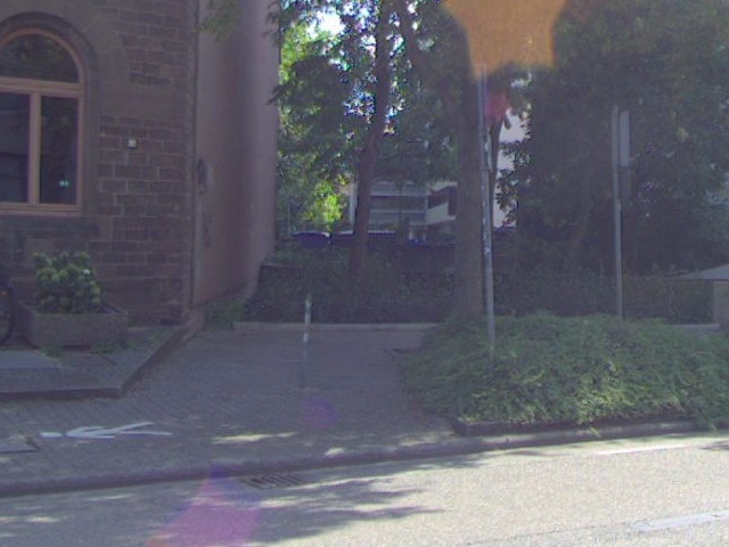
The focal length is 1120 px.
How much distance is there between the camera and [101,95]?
1436 cm

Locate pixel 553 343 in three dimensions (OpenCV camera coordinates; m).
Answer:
(1.81, 0.65, 10.70)

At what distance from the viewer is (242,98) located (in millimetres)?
27293

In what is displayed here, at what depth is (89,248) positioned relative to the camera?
1440cm

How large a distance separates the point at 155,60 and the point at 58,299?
375 centimetres

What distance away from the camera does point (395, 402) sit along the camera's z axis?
10359 mm

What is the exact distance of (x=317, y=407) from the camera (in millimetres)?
10261

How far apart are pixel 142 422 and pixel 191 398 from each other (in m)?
1.06

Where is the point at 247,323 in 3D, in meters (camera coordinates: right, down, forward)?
(-1.80, 0.74, 17.49)

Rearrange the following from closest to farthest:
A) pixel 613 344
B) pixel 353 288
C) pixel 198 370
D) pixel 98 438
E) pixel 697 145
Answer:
1. pixel 98 438
2. pixel 613 344
3. pixel 198 370
4. pixel 353 288
5. pixel 697 145

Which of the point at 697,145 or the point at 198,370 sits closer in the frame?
the point at 198,370

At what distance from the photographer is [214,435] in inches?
349

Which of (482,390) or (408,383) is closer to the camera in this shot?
(482,390)

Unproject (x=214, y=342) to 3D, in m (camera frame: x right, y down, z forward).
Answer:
(-1.95, 0.85, 14.72)

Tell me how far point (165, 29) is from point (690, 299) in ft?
41.4

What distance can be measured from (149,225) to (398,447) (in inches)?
269

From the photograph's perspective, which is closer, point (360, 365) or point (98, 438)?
point (98, 438)

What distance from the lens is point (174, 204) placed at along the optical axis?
14.9m

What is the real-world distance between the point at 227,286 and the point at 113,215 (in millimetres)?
9521

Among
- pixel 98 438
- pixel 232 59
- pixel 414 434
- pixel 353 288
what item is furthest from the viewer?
pixel 232 59

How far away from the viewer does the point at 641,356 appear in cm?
1097

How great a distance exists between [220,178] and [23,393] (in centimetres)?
1150

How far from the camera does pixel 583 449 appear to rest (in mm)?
8789
